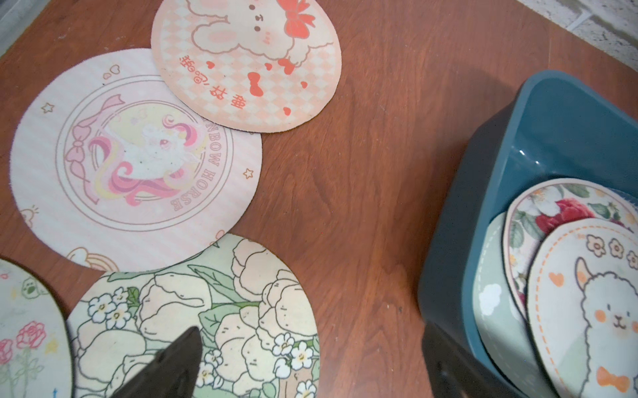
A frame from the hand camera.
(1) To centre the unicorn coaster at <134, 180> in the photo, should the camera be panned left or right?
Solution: Left
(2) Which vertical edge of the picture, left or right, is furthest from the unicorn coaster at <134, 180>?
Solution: Right
